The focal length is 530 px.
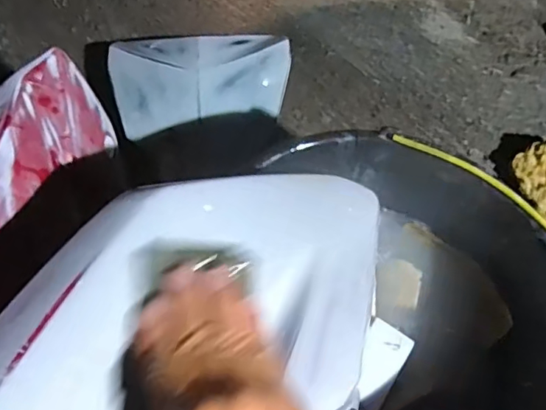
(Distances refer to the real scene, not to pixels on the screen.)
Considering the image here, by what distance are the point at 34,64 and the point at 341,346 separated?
1.172 feet

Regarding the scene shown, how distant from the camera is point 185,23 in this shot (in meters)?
0.810

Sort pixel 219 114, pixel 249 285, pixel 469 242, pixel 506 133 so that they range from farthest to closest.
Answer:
pixel 506 133 > pixel 219 114 > pixel 469 242 > pixel 249 285

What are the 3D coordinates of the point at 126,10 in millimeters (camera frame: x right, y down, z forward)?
(-227, -301, 819)

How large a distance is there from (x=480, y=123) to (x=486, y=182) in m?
0.312

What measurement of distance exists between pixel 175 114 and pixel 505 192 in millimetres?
372

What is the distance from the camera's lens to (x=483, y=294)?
463mm

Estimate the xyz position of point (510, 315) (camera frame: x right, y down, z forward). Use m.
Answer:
(0.194, 0.090, 0.441)

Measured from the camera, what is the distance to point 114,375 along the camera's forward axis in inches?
11.91

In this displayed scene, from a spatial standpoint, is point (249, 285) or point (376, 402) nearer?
point (249, 285)

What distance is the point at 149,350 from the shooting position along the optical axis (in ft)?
0.968

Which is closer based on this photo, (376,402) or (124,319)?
(124,319)

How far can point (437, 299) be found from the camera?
472mm

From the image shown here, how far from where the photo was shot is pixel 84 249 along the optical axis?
332 millimetres

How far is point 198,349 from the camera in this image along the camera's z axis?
29.6 centimetres

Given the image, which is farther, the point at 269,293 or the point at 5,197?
the point at 5,197

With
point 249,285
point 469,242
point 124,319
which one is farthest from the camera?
point 469,242

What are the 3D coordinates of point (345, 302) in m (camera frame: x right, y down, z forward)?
(0.051, 0.068, 0.375)

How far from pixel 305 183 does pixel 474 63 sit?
490 mm

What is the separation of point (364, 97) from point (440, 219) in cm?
29.5

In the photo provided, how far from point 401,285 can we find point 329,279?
0.435 feet

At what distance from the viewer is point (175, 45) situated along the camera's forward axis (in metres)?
0.675

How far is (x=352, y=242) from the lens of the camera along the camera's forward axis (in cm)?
40.2
